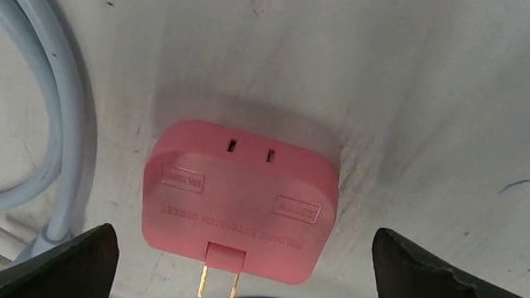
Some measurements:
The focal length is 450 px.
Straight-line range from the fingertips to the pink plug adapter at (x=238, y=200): 13 millimetres.
